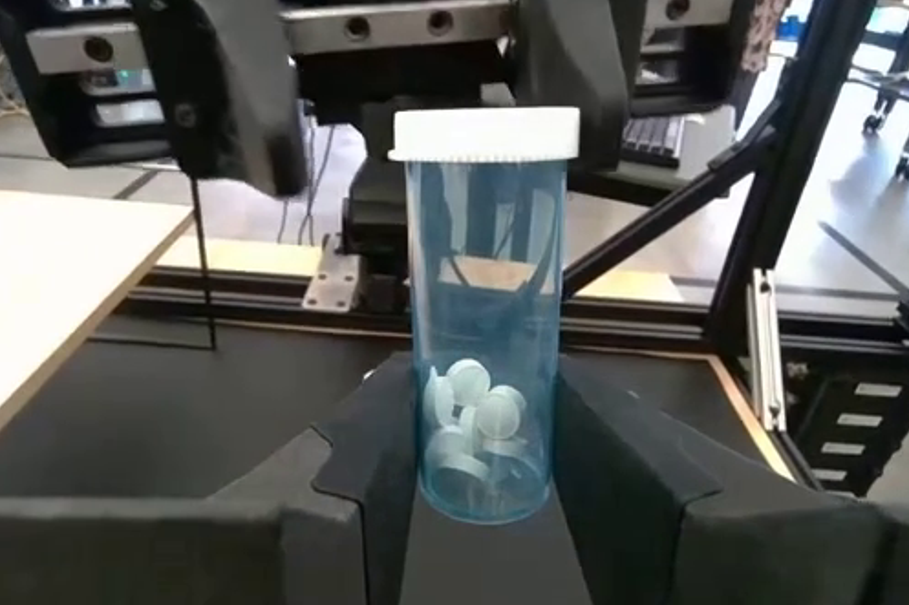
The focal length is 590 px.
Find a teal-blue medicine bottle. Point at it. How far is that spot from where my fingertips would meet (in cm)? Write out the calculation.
Where the fingertips would meet: pixel (480, 391), depth ≈ 11.0 cm
Teal-blue medicine bottle: pixel (483, 154), depth ≈ 7.8 cm
Forward = object depth − fingertip depth = 7.8 − 11.0 = -3.2 cm
Right of the fingertips ≈ -0.3 cm
Down from the fingertips ≈ -3.6 cm
Straight-line distance = √(forward² + right² + down²) = √((-3.2)² + (-0.3)² + (-3.6)²) = 4.8 cm
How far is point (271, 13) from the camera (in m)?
0.107
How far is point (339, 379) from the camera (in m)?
0.556
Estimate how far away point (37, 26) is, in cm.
13.6
